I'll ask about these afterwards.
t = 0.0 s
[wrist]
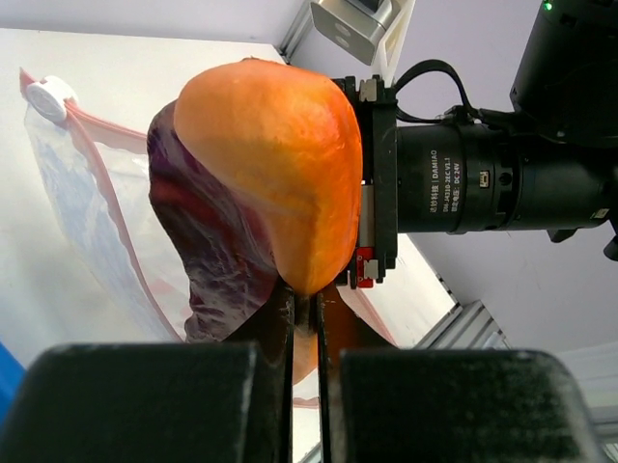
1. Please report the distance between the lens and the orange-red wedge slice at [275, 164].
9.6 centimetres
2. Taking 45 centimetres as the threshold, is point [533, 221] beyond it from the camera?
no
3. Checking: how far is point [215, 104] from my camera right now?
9.7 centimetres
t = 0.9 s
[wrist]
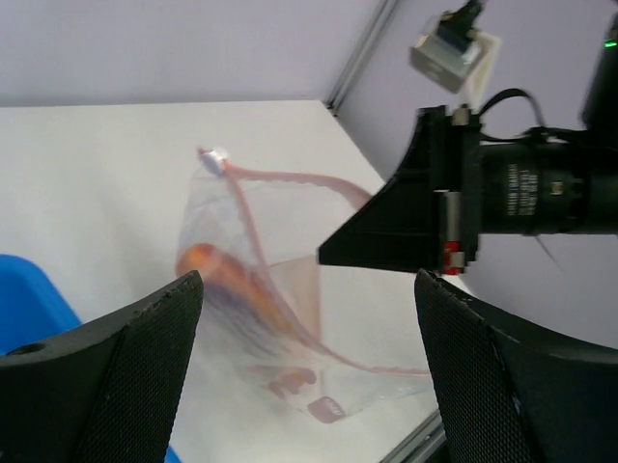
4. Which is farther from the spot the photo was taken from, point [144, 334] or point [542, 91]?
point [542, 91]
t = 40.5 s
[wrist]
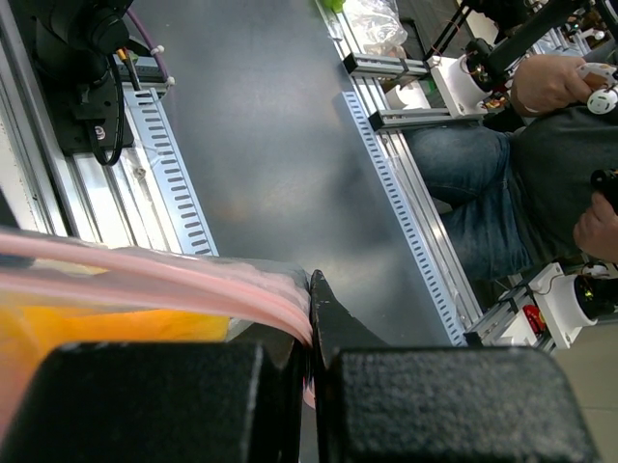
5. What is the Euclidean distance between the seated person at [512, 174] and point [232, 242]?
77.2 centimetres
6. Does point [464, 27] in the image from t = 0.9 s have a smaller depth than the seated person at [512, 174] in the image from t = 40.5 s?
yes
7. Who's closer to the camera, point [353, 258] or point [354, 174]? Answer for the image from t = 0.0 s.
point [354, 174]
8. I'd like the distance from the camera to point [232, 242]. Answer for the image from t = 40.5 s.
45.5 centimetres
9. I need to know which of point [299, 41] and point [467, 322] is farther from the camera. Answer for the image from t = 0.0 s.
point [299, 41]
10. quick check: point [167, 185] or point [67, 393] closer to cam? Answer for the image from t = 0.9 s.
point [67, 393]
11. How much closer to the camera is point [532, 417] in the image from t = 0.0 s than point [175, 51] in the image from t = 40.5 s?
46.7 centimetres
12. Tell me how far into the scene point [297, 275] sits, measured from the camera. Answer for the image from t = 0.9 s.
61.2 centimetres
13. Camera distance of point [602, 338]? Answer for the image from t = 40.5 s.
122.8 centimetres
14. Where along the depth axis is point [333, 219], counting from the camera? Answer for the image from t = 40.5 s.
57.2 centimetres
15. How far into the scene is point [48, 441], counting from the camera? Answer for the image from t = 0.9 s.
6.6 centimetres
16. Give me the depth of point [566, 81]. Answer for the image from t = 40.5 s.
76.3 centimetres
